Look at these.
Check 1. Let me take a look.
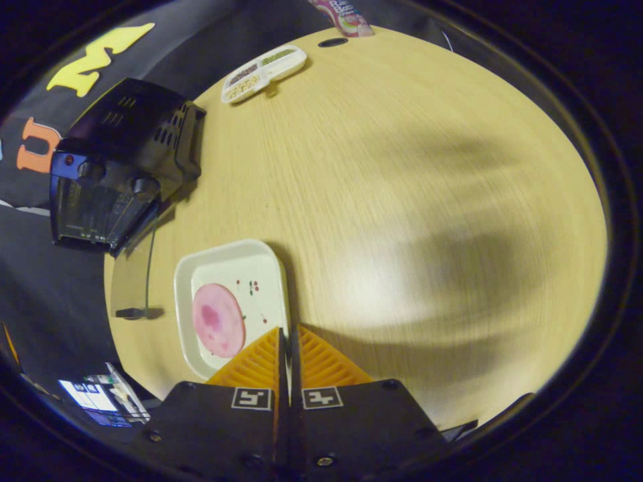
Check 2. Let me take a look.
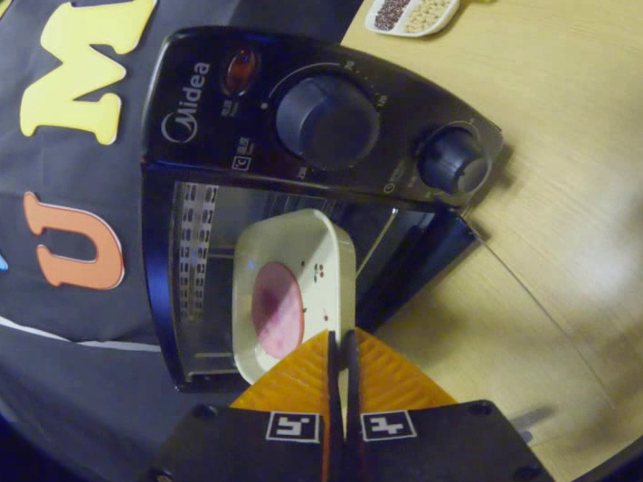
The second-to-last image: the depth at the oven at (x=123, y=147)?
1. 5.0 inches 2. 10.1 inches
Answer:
1
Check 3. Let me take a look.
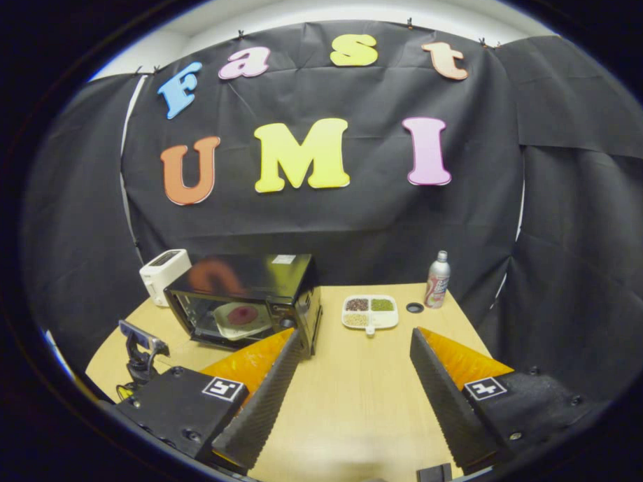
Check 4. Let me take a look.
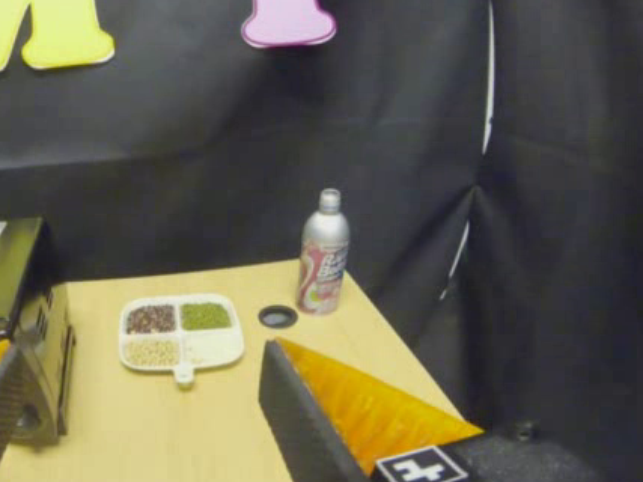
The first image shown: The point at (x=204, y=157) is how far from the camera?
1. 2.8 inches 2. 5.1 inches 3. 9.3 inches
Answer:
3
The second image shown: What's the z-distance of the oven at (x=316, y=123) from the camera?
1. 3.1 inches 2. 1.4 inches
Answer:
1
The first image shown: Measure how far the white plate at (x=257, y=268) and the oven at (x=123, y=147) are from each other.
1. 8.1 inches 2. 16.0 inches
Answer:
1
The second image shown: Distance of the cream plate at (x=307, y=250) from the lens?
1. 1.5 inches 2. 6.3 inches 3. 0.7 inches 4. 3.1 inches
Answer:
2
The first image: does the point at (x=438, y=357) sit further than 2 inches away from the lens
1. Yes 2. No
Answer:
1
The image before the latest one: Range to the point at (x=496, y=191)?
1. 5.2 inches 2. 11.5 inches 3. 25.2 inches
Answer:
3
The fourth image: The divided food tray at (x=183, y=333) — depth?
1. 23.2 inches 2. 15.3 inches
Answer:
1
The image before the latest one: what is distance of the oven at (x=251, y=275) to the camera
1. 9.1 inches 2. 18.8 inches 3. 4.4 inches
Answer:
2
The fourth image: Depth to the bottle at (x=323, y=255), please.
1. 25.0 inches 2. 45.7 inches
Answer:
1
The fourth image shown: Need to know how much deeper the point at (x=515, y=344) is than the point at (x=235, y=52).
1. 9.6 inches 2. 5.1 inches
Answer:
1
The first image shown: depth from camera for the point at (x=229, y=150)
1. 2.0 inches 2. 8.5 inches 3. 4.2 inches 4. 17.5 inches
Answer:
2
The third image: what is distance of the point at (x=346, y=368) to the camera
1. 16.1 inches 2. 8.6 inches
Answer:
1
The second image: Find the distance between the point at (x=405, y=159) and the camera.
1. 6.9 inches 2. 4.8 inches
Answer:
2
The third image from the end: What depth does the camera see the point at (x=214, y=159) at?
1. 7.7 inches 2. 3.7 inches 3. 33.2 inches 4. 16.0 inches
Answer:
2
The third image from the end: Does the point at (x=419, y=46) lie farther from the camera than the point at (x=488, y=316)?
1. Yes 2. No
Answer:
1
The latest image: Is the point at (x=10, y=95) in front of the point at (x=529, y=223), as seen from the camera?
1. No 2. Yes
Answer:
2
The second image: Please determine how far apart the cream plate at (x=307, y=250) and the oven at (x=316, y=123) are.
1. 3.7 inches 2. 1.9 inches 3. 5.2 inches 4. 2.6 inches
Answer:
1
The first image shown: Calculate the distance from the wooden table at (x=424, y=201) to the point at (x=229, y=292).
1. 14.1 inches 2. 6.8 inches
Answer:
2
